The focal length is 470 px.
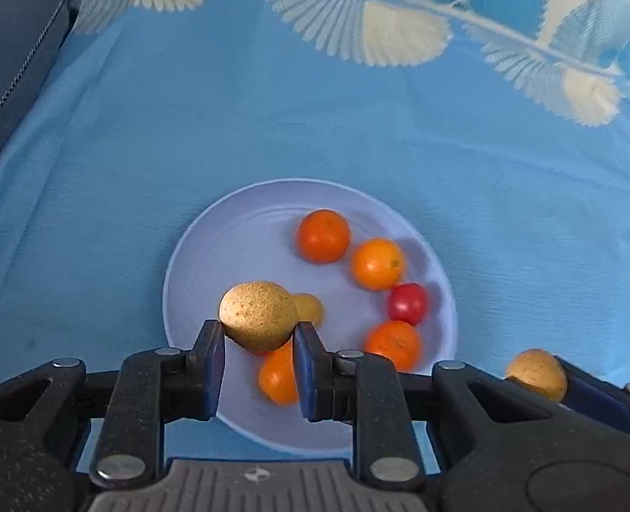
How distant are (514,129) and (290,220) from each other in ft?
0.961

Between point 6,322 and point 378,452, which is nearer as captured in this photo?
point 378,452

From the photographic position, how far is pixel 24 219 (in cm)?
29.2

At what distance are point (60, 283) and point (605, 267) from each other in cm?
48.1

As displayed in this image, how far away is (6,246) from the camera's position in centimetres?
27.9

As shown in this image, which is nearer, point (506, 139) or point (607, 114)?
point (506, 139)

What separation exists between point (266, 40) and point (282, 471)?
45.1 centimetres

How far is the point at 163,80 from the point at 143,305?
0.710 ft

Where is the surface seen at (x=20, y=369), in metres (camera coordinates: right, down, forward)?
(-0.183, 0.076, 0.246)

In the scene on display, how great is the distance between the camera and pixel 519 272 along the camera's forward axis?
378 millimetres

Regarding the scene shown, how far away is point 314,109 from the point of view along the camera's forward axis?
1.347ft

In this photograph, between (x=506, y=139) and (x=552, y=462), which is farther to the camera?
(x=506, y=139)

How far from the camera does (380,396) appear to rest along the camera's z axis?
8.7cm

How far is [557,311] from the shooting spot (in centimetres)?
36.7

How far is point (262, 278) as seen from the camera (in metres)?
0.315

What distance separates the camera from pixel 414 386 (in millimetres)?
101

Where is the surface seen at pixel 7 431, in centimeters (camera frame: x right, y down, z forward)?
(-4.9, 3.0, 6.0)

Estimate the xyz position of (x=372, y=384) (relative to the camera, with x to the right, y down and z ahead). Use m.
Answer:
(0.012, 0.026, 0.092)

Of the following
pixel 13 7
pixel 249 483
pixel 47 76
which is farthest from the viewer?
pixel 47 76

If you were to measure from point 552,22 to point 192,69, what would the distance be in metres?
0.512

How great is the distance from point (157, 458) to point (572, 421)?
0.071 m

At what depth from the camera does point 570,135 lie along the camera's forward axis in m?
0.491

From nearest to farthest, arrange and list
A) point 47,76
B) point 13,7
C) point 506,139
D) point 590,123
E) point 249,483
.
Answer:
1. point 249,483
2. point 13,7
3. point 47,76
4. point 506,139
5. point 590,123
